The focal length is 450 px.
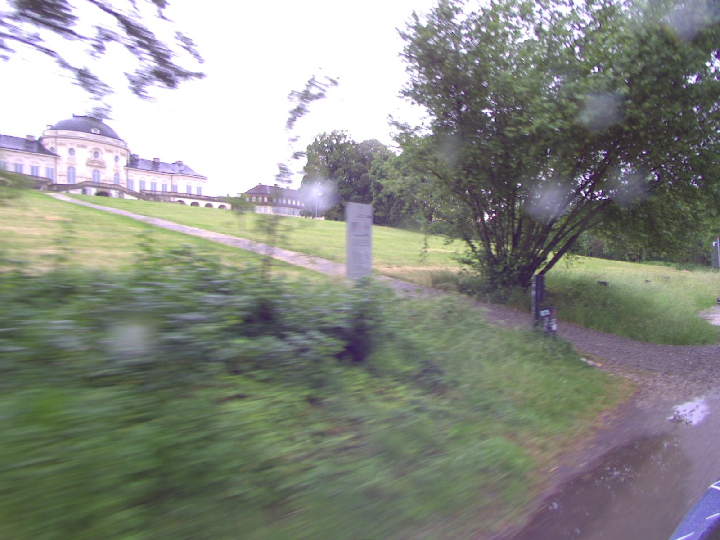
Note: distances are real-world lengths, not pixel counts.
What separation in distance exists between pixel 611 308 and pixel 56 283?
432 inches

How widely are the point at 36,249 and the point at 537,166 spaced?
11.2m

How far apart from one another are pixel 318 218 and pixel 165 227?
1532cm

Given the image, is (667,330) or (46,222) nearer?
(667,330)

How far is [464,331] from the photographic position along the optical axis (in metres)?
6.58

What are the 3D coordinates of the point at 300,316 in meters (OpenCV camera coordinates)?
(-0.67, 0.51, 5.04)

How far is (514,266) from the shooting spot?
1089 centimetres

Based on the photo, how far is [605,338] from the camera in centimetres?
783

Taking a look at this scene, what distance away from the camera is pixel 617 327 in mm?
9276

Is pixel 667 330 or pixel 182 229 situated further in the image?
pixel 182 229

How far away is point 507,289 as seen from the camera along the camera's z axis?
34.4 ft

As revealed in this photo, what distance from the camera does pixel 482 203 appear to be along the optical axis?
11.7 m

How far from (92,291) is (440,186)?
826 centimetres

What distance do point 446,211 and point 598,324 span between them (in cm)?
702

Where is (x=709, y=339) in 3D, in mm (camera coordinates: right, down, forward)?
(6918, 1321, 8726)

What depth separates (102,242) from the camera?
12.6 m

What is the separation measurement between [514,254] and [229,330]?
8008 millimetres

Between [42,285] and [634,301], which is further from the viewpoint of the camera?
[634,301]

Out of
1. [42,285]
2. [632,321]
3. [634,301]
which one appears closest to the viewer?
[42,285]

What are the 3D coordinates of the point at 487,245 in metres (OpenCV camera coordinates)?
(3.14, -0.59, 10.92)

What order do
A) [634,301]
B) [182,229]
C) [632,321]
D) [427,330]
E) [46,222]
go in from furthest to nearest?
[182,229]
[46,222]
[634,301]
[632,321]
[427,330]

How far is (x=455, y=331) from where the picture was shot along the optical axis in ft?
21.2

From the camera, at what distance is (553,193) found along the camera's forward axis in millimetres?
9562
